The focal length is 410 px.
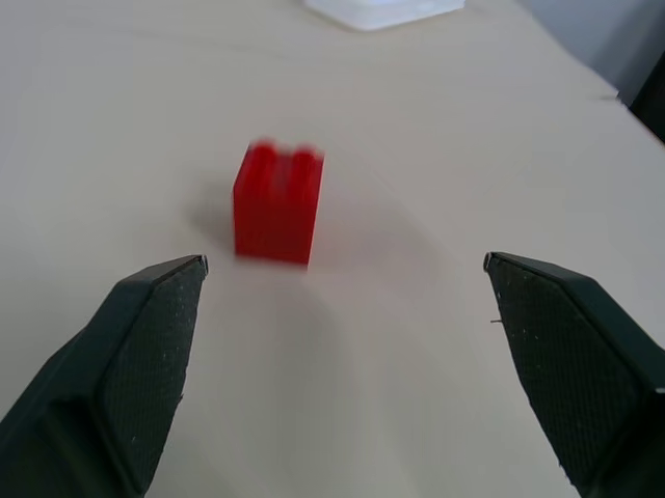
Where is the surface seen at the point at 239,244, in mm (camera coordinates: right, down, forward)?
(-34, -1, 163)

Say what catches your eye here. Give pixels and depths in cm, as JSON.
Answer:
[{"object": "red brick", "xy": [277, 203], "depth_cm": 14.8}]

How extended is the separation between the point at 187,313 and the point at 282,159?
0.088 meters

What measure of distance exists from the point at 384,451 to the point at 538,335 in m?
0.060

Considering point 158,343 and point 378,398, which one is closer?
point 158,343

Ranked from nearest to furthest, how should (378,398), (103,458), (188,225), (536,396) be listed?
(103,458) < (536,396) < (378,398) < (188,225)

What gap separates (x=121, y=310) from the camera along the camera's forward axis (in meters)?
0.067

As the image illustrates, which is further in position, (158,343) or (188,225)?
(188,225)

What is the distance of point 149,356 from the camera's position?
0.070 metres

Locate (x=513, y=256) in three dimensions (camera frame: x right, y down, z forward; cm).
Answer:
(4.3, 0.2, 9.4)

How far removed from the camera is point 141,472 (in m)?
0.067

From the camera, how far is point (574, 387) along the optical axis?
6.9 cm

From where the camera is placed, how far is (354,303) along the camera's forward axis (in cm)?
16.0

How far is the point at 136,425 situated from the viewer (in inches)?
2.58

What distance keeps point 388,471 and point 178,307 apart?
0.074 metres

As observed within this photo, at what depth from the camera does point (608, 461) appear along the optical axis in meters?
0.063

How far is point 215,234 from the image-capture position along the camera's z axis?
0.586 ft

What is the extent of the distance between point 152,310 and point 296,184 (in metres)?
0.090
